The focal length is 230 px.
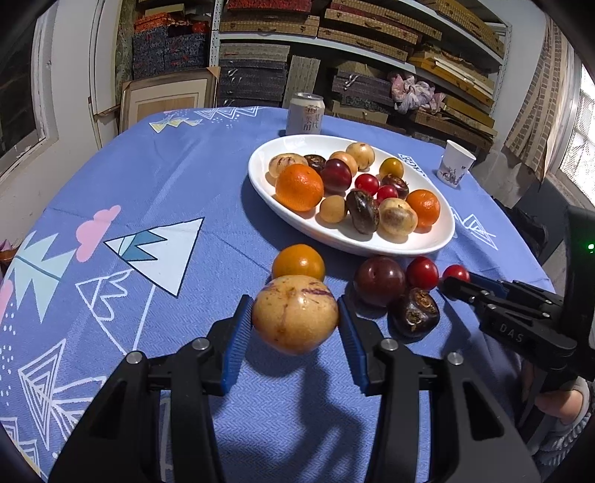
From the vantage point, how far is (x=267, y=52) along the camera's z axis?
929mm

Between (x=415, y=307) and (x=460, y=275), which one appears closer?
(x=415, y=307)

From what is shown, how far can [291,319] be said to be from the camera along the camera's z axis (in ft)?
0.329

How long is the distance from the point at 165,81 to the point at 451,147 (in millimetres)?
1397

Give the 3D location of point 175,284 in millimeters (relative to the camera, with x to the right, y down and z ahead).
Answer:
(-94, 31, 162)

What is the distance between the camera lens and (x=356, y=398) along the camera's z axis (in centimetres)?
12.2

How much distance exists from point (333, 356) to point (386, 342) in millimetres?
77

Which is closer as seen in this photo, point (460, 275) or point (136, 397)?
point (136, 397)

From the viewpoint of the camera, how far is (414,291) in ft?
0.539

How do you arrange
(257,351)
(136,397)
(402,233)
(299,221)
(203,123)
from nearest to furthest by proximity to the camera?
(136,397) → (257,351) → (299,221) → (402,233) → (203,123)

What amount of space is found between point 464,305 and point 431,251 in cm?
8.1

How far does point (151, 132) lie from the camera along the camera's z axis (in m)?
0.372

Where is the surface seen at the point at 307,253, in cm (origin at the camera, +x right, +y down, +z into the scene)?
(1.0, 0.6, 15.9)

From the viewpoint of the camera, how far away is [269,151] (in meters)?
0.279

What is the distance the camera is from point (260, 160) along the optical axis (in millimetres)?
259

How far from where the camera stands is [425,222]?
228 mm

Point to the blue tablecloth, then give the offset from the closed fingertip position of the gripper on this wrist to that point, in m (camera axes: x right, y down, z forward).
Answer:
(167, 186), offset (-0.157, -0.108, 0.119)

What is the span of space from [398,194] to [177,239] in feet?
0.860
